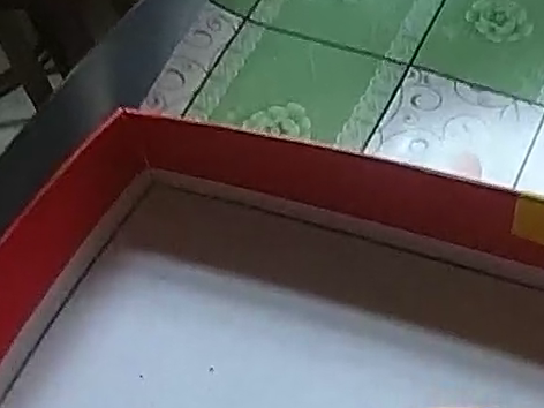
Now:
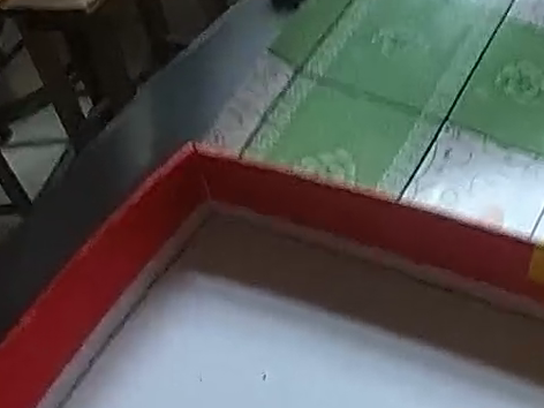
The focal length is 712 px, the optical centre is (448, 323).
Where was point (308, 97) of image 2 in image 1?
[257, 47]
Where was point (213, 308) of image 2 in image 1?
[155, 291]
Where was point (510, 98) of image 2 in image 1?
[482, 36]
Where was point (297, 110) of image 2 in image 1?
[246, 61]
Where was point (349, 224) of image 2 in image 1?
[304, 184]
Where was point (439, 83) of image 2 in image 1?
[403, 24]
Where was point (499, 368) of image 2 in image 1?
[483, 343]
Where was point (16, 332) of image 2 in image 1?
out of view
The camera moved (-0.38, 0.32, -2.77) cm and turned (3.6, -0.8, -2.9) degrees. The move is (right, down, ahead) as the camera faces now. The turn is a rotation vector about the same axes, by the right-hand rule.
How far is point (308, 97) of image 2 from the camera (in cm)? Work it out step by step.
Match in image 1: (257, 47)
Lens distortion: too large to triangulate
Depth by eye ≈ 25.5 cm
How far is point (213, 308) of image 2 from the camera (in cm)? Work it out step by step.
Match in image 1: (155, 291)
Lens distortion: too large to triangulate
Depth by eye ≈ 20.5 cm
